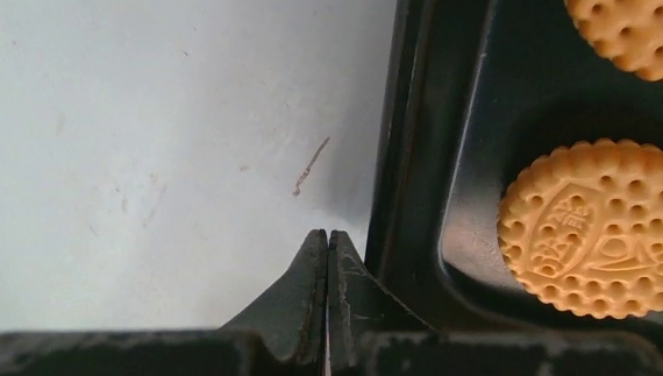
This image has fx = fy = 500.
Estimate depth: the spot at pixel <72, 183>. In inches, please. Answer in a sentence. -> The camera's distance to the spot at pixel <72, 183> comes out to 7.6in.
Please tell me the depth of the spot at pixel <147, 274> as seen from the camera. In inches, please. Answer in a sentence. -> In this image, the depth of the spot at pixel <147, 274> is roughly 8.3in.
Estimate the real-world distance between the spot at pixel <72, 183> and the spot at pixel <555, 317>. In inches, please. Answer in a sentence. -> As the crow flies, the spot at pixel <72, 183> to the spot at pixel <555, 317> is 6.9in.
What distance is the spot at pixel <564, 163> from the camera at? In inches, please. Answer in a sentence. -> The camera is separated from the spot at pixel <564, 163> by 4.3in.
From this vantage point, how far off is the spot at pixel <275, 286>? In inches, please. Answer in a sentence. -> Looking through the camera, the spot at pixel <275, 286> is about 3.9in away.
Compute the depth of the spot at pixel <511, 272> in camera coordinates. In inches, please. Answer in a sentence. -> In this image, the depth of the spot at pixel <511, 272> is roughly 5.0in.
distance camera the spot at pixel <555, 317>
In inches, please. Answer in a sentence. -> Measured from the camera, the spot at pixel <555, 317> is 5.6in away.
how far is the spot at pixel <147, 274> from the spot at pixel <511, 272> in real life
In inches, please. Answer in a sentence. -> The distance from the spot at pixel <511, 272> to the spot at pixel <147, 274> is 5.9in.
